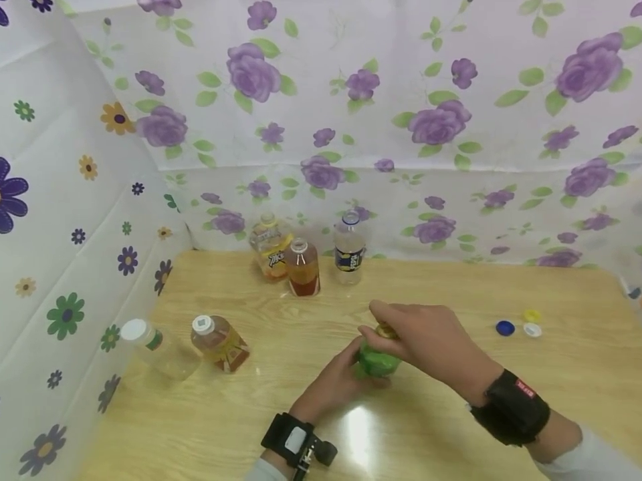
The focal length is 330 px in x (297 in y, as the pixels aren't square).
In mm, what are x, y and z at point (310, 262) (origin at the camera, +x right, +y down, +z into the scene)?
(-21, 48, 638)

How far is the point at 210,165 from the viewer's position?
59.9cm

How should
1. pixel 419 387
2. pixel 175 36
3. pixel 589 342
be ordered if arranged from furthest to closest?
pixel 589 342, pixel 419 387, pixel 175 36

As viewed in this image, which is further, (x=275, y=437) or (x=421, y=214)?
(x=421, y=214)

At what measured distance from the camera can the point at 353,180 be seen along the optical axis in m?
0.625

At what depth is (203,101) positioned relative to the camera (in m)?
0.516

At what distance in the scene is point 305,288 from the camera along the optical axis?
695 mm

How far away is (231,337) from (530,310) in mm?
596

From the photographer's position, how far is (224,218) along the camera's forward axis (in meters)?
0.727

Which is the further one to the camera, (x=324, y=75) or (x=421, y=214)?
(x=421, y=214)

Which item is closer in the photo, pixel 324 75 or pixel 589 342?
pixel 324 75

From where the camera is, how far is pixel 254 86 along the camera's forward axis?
1.623 ft

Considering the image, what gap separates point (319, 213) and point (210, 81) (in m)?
0.333

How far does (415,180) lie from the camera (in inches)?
24.21

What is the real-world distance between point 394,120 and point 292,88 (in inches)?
6.57

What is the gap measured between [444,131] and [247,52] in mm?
322

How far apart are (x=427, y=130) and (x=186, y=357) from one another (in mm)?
635

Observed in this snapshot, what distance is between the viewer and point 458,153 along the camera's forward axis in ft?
1.832

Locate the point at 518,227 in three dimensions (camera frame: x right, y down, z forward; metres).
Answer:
(0.391, -0.029, 0.671)

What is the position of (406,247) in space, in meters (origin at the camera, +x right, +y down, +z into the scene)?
(0.192, 0.019, 0.752)

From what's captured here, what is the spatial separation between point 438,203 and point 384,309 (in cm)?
33.7

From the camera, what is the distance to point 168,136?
1.796 feet

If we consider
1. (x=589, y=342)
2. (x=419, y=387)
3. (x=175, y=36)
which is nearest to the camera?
(x=175, y=36)
